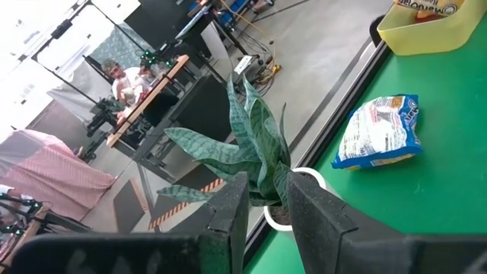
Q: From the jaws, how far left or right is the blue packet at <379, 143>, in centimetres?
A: Something like 16.8 centimetres right.
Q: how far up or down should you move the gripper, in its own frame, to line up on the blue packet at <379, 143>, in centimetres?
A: You'd move 6.2 centimetres down.
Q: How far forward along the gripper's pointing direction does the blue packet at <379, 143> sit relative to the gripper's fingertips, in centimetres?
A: The blue packet at <379, 143> is 21.1 centimetres ahead.
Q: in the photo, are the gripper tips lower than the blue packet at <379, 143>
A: Yes.
